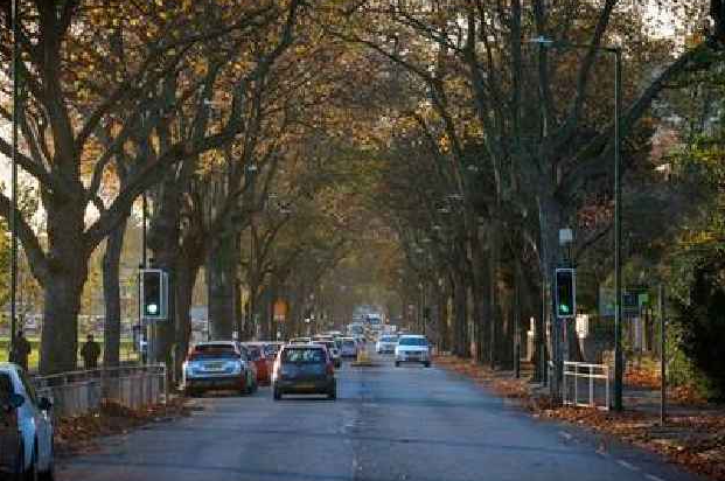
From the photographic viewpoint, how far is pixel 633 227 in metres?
75.6

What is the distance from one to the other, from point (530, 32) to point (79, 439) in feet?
73.3

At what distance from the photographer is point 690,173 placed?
2781 inches

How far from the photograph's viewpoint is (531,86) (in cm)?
5363

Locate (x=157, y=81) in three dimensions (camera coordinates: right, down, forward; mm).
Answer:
(-4214, -3268, 37753)

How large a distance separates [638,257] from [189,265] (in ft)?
84.8

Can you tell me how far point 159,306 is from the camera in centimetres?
4381

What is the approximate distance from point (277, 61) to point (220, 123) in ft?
8.31

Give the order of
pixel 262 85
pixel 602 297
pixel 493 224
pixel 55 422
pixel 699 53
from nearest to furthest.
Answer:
pixel 55 422 → pixel 699 53 → pixel 262 85 → pixel 602 297 → pixel 493 224

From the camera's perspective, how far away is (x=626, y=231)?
76387mm

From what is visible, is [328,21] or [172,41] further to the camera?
[328,21]

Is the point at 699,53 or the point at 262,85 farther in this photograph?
the point at 262,85

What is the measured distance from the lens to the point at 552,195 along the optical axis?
4631 cm

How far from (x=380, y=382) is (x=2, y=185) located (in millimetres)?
18721

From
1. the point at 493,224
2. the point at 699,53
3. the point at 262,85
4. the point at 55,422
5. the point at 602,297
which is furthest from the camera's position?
the point at 493,224

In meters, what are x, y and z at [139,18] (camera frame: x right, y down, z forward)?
(-4.42, -4.41, 36.47)

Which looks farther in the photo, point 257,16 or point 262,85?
point 262,85

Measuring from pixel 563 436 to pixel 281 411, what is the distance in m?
11.9

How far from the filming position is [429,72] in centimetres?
5551

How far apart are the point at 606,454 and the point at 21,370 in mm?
10209

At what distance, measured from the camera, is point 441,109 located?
5545 cm

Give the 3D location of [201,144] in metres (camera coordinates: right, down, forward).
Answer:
(-3.49, -2.08, 39.85)

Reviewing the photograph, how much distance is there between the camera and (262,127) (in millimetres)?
62446
